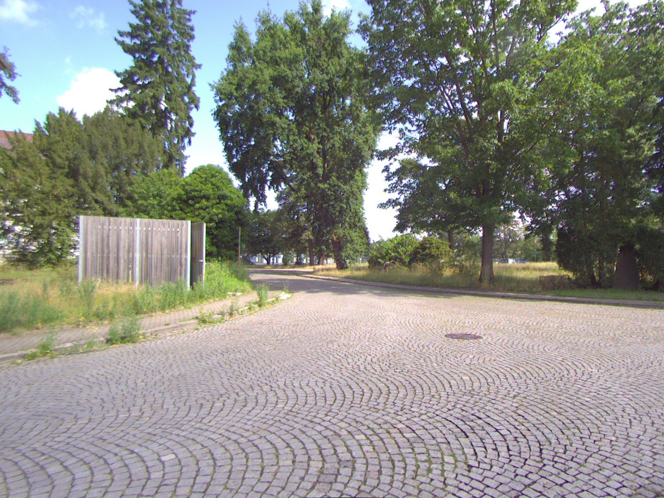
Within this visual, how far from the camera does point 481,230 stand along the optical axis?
20.0 metres

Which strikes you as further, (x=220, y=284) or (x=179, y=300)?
(x=220, y=284)

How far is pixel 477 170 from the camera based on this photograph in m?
19.5

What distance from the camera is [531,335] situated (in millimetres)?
8110

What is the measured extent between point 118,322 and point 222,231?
1656 cm

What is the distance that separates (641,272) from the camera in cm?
2163

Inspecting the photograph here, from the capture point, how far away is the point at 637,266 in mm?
21401

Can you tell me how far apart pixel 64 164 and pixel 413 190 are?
2317cm

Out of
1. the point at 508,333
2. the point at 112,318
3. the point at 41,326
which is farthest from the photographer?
the point at 112,318

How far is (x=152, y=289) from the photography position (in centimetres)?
1371

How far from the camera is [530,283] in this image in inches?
778

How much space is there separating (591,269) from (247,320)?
19.0 meters

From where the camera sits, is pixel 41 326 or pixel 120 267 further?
pixel 120 267

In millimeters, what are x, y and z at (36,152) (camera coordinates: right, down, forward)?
(-19072, -5997, 27479)

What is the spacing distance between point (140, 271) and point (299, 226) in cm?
5155

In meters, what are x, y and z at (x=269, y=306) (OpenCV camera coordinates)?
(-2.06, 1.82, 13.65)

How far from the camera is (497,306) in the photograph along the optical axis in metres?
13.2

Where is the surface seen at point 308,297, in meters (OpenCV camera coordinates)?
(-0.92, 1.87, 16.42)

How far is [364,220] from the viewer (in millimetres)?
47147

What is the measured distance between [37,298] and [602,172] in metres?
24.8

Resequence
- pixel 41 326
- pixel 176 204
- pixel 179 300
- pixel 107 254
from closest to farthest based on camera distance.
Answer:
pixel 41 326 < pixel 179 300 < pixel 107 254 < pixel 176 204

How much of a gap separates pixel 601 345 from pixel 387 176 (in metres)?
19.8

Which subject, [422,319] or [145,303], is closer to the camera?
[422,319]
